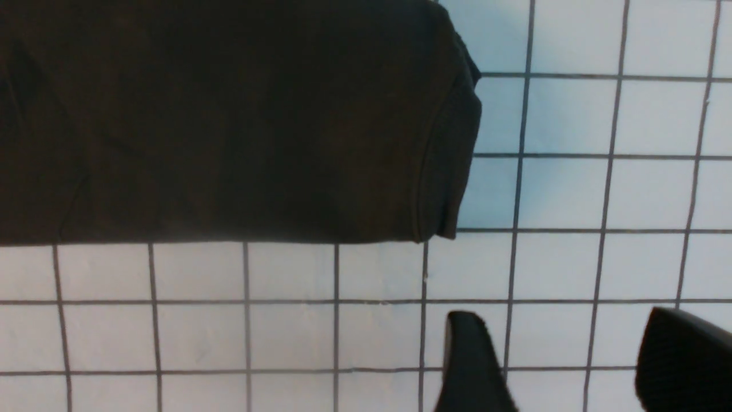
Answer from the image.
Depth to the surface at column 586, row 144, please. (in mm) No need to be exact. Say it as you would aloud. two hundred eighty millimetres
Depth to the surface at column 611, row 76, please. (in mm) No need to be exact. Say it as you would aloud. two hundred seventy-four millimetres
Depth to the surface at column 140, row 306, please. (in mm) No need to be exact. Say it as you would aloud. two hundred eighty-one millimetres
